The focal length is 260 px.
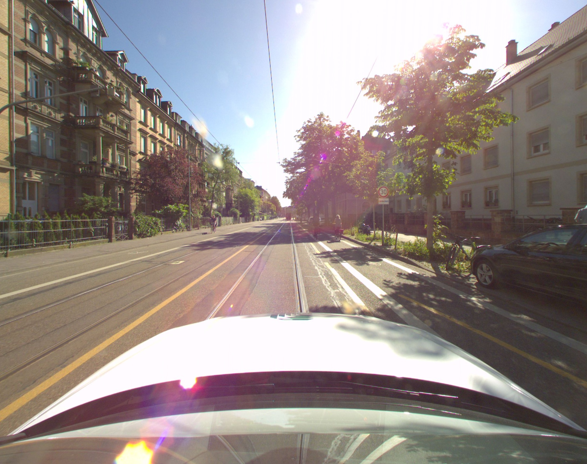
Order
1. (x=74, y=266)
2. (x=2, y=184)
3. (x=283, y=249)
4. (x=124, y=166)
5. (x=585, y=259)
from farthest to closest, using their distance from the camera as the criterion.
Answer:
(x=124, y=166) → (x=2, y=184) → (x=283, y=249) → (x=74, y=266) → (x=585, y=259)

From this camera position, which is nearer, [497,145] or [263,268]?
[263,268]

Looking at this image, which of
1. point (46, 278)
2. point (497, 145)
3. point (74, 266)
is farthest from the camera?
point (497, 145)

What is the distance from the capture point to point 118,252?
11.9 metres

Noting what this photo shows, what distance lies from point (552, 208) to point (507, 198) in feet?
10.4

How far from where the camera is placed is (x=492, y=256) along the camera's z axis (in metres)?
5.54

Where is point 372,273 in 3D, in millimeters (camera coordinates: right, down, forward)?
(2139, 1108, 7141)

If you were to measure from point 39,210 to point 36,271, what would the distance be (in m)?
13.5

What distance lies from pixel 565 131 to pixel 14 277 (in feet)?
80.4

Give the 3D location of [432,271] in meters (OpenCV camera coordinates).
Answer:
(3.96, 1.10, 7.54)

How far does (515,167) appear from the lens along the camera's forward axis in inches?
681

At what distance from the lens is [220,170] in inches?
1715

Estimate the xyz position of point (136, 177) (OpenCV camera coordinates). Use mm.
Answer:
(-14888, -5099, 23545)

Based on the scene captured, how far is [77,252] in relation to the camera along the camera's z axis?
37.4ft

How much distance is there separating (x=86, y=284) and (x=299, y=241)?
11.2 metres

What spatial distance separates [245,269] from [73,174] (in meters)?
20.1

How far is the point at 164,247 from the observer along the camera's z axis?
44.2ft

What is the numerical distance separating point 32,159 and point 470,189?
1279 inches

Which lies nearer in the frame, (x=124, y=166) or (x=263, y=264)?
(x=263, y=264)

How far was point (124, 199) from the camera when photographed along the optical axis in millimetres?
22860

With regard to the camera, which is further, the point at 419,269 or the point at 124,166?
the point at 124,166

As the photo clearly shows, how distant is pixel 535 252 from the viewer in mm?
4599

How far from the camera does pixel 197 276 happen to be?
6.79 m
